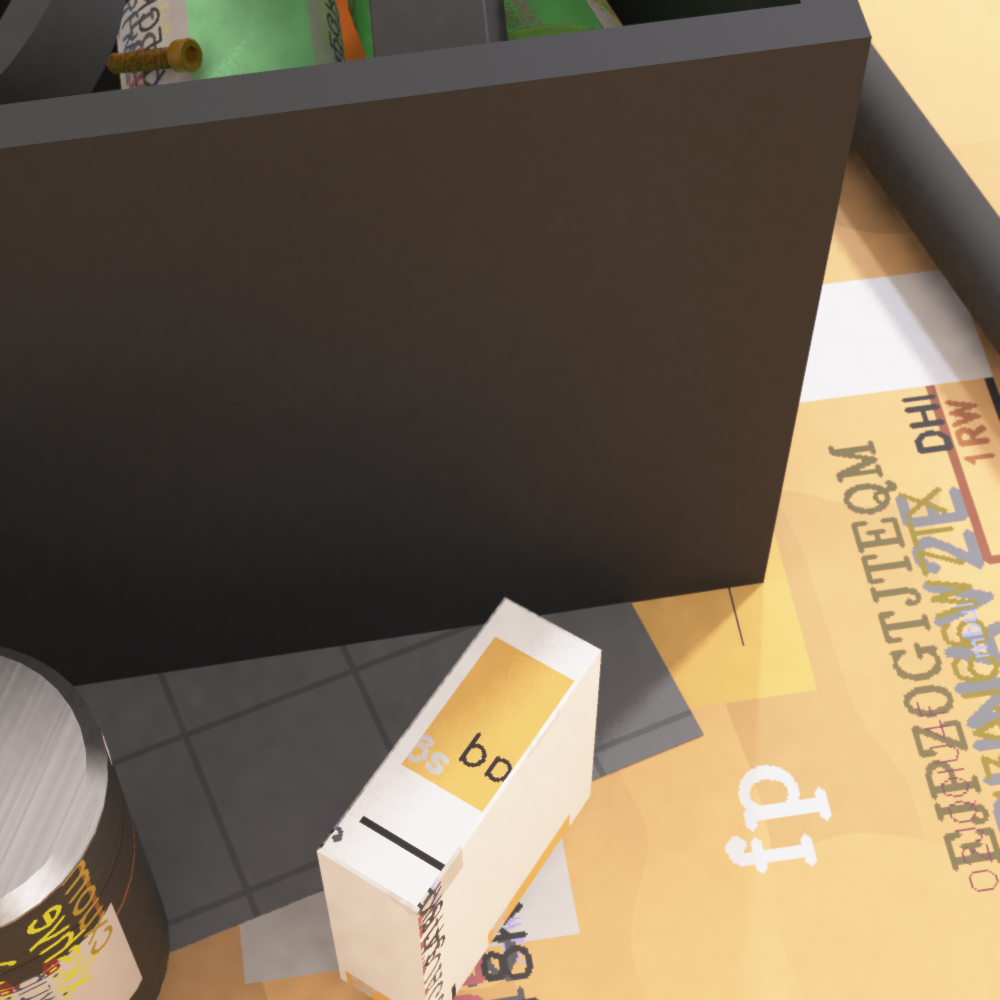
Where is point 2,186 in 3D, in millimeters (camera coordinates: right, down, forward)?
(-101, -64, 427)

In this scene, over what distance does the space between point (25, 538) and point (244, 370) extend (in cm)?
8.4

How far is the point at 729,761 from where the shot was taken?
0.586 metres

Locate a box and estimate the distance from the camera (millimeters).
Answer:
[463, 810], 486 millimeters

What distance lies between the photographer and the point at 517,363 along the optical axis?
1.663ft

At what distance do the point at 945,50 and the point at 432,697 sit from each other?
357 millimetres

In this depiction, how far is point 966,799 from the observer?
1.901 ft

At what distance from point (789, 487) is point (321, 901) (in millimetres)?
191

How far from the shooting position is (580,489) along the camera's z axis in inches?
21.99

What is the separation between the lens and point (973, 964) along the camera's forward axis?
1.815 feet

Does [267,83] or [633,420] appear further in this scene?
[633,420]

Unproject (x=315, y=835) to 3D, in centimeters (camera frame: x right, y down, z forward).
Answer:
(-5.1, 9.2, 57.3)

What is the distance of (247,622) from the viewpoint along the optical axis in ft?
1.923

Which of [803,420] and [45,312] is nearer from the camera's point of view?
[45,312]

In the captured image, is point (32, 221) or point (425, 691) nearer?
point (32, 221)

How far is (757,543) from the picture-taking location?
0.598 m

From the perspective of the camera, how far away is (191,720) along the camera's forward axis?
1.945 feet

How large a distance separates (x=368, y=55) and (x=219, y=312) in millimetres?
165
